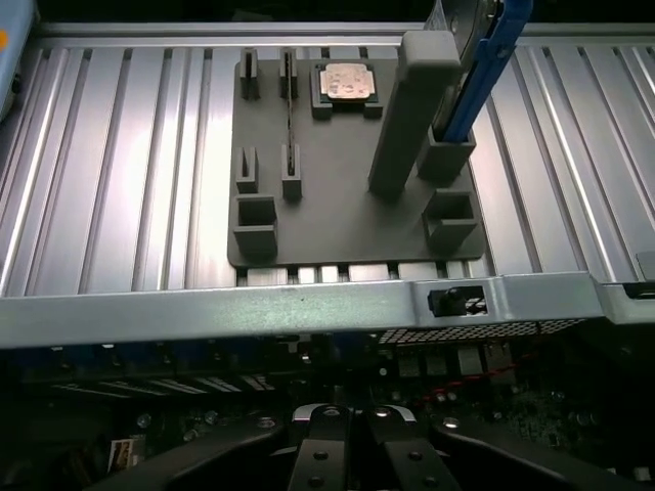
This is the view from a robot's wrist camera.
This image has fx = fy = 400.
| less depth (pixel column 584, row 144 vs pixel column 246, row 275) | Pixel column 246, row 275 |
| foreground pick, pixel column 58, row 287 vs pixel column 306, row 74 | Pixel column 58, row 287 |
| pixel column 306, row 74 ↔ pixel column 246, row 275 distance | 212 millimetres |
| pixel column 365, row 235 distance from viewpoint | 330 millimetres |
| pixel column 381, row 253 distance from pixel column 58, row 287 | 249 millimetres |
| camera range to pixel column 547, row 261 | 332 millimetres |
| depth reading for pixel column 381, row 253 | 325 millimetres |
